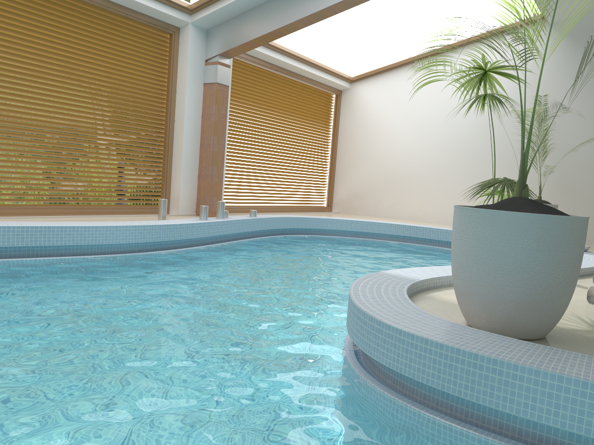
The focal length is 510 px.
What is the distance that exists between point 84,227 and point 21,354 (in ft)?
9.79

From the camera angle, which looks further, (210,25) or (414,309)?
(210,25)

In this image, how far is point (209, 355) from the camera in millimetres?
2765

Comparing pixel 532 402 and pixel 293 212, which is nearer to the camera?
pixel 532 402

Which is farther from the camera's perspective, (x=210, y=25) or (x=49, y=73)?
(x=210, y=25)

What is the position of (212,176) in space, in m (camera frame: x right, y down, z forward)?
(-1.39, -0.76, 8.48)

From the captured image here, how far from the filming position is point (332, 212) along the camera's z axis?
40.8ft

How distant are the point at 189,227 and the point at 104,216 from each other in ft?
4.88

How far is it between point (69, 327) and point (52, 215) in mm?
4241

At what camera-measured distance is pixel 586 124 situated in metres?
9.76

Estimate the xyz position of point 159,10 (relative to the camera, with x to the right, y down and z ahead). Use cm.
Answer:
(-204, -313, 760)

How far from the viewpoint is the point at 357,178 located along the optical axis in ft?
41.0

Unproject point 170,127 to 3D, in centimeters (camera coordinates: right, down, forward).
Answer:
(-204, -154, 829)

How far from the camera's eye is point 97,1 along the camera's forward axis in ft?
23.0

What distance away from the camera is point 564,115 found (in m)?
9.98

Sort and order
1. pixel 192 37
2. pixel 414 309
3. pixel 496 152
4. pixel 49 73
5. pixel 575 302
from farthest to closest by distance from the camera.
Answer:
pixel 496 152 > pixel 192 37 > pixel 49 73 > pixel 575 302 > pixel 414 309

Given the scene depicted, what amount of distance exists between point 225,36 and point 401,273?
5.80m

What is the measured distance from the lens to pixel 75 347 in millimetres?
2731

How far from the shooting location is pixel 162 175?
8.35 m

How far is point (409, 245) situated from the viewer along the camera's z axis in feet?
29.5

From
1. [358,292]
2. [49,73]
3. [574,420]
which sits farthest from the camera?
[49,73]

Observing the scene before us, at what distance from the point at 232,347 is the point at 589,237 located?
9.08m

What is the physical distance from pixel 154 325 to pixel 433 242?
6790 mm
